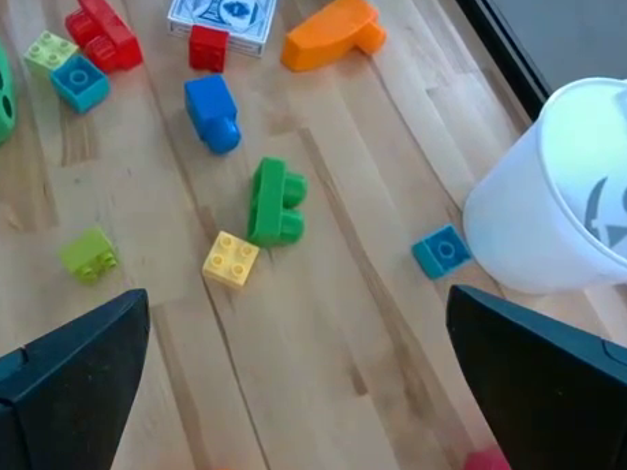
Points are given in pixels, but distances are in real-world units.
range the point at 407,202 to the point at 115,56: 27.7 centimeters
the point at 202,63 camera distance: 38.9 centimeters
the yellow brick at 230,260 depth from viewpoint: 31.9 centimeters
